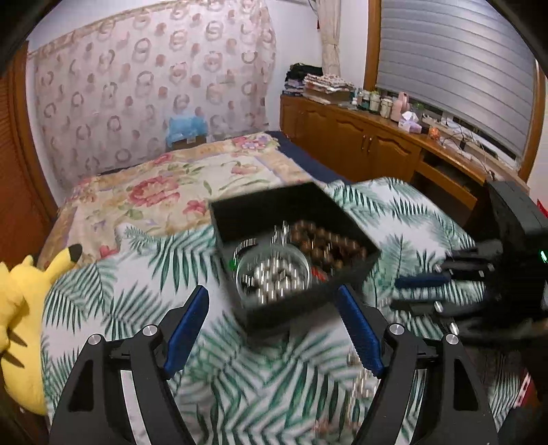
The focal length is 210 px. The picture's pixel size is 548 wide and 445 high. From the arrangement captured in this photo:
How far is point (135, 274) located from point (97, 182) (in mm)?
1139

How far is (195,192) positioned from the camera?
2.743ft

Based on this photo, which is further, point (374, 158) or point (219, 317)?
point (374, 158)

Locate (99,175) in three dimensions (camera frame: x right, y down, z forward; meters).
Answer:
(-1.064, -0.352, 0.921)

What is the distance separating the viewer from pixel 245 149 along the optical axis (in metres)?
1.189

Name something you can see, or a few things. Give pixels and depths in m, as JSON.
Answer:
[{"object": "black box", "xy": [298, 240], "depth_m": 0.218}]

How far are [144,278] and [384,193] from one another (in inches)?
15.70

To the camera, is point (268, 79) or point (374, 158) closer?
point (374, 158)

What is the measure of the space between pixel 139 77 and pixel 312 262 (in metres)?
1.966

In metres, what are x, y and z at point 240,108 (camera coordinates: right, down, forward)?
(-0.315, -1.189, 1.747)

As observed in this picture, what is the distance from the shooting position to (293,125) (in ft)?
6.199

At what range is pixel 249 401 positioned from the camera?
12.6 cm

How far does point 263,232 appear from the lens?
254 mm

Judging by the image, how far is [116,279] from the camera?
0.197 meters

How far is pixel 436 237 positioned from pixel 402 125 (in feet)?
3.763

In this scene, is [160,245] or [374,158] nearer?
[160,245]

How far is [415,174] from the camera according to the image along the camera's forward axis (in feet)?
3.384

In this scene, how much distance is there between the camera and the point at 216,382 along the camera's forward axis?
0.445 feet
